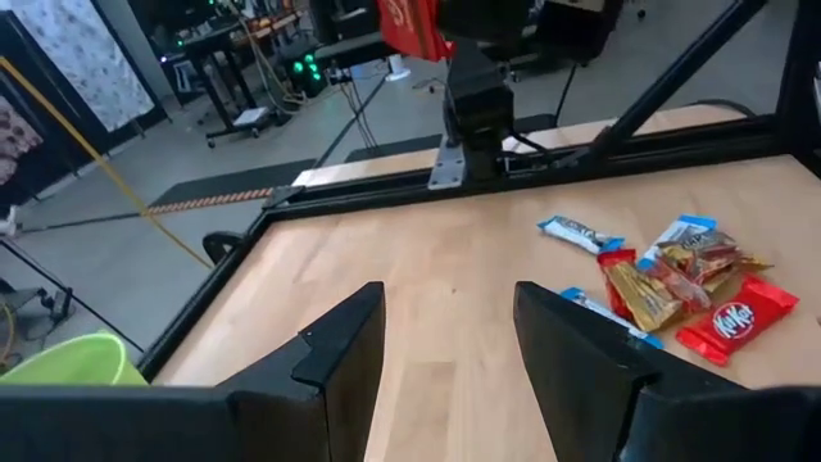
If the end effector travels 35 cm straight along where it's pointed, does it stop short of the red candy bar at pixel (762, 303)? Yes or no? no
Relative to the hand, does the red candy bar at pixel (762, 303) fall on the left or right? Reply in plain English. Right, judging by the image.
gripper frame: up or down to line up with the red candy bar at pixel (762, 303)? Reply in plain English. Go down.
